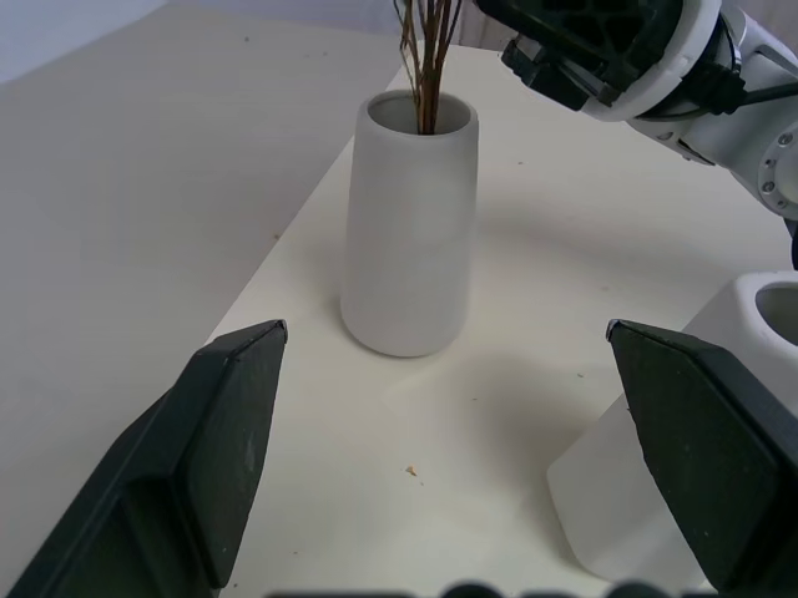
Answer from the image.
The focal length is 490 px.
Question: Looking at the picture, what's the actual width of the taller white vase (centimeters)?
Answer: I'd estimate 7 cm.

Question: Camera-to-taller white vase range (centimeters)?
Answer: Depth: 24 cm.

